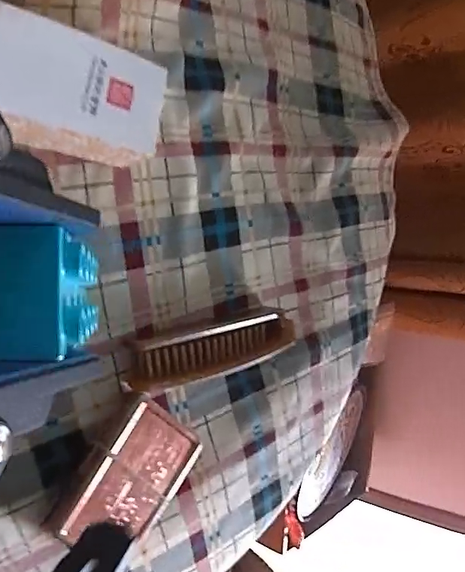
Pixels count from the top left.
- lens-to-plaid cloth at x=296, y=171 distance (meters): 0.262
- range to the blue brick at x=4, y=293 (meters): 0.094
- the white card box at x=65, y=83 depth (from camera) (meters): 0.142
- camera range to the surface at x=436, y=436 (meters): 0.794
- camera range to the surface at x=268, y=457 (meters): 0.252
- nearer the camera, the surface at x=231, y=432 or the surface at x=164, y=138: surface at x=164, y=138
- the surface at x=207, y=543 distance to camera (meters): 0.223
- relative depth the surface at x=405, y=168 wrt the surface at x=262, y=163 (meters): 0.354
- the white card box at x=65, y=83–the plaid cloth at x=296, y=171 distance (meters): 0.153
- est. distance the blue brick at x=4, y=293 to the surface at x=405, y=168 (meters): 0.609
